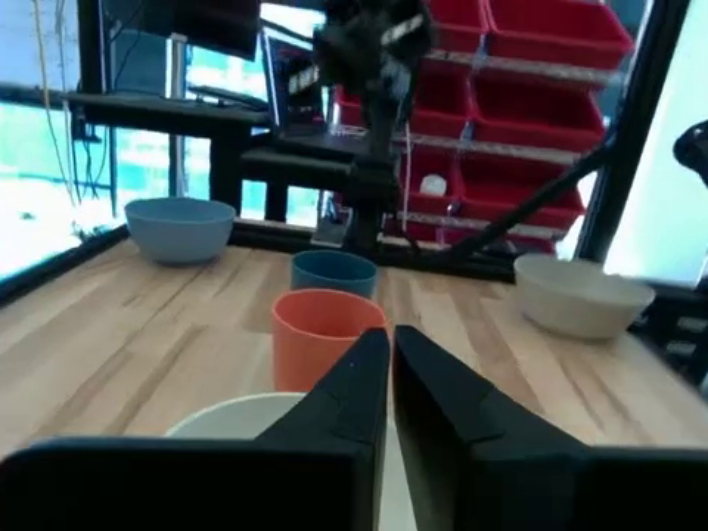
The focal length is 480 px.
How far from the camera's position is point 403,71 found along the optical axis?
0.534m

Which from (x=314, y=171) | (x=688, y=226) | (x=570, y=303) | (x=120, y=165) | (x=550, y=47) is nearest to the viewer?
(x=570, y=303)

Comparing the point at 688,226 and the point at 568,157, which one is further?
the point at 688,226

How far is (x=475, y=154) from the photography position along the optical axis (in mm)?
2094

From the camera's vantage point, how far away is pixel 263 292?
0.608m

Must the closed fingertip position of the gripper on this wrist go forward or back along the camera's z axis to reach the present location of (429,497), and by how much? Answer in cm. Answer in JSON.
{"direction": "back", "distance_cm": 3.5}

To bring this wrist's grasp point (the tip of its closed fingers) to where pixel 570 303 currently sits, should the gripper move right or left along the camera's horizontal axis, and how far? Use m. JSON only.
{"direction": "right", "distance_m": 0.252}

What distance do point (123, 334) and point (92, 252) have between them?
9.52 inches

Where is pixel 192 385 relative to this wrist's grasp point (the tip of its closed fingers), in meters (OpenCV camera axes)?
(-0.145, 0.082, 0.291)

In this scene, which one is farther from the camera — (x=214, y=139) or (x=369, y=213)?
(x=214, y=139)

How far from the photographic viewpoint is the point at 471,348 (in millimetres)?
537

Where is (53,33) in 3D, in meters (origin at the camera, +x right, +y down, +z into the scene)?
(-1.795, -1.388, 2.787)

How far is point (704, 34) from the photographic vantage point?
7.419 ft

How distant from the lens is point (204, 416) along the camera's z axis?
0.822 ft

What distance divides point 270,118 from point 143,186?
2731mm

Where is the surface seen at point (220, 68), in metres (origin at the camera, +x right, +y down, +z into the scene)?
(-0.723, -1.062, 2.558)

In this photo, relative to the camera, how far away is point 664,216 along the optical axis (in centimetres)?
253.3

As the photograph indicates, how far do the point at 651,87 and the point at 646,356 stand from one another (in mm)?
367

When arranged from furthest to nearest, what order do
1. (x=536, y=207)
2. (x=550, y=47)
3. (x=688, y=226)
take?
(x=688, y=226)
(x=550, y=47)
(x=536, y=207)

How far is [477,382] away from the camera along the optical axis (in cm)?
7.6

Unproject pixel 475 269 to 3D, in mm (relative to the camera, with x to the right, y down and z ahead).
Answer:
(193, 6, 768)

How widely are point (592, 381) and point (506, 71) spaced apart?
5.772 feet

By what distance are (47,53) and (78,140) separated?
228.8 centimetres

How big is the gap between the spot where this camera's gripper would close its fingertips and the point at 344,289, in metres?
0.334

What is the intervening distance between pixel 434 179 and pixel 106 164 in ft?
8.341

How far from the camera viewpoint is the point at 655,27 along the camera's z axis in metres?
0.644
